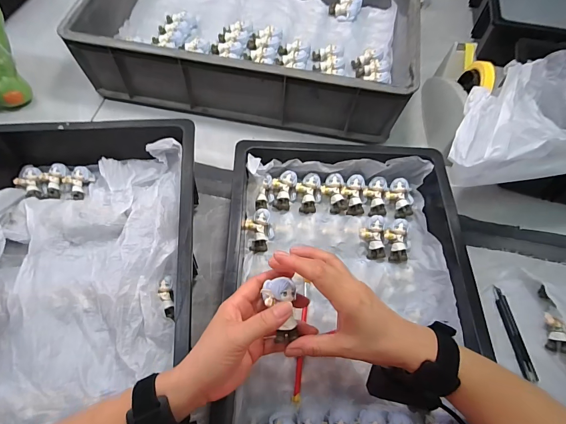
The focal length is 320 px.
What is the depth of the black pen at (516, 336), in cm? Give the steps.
Opposite edges: (494, 286), (533, 382)
Actual size parallel to the image plane ≈ 14.8 cm
Size in the image = sqrt((533 - 494)^2 + (382 - 286)^2) = 104 px
Depth = focal length * actual size / size in the image = 320 * 14.8 / 104 = 45.5 cm
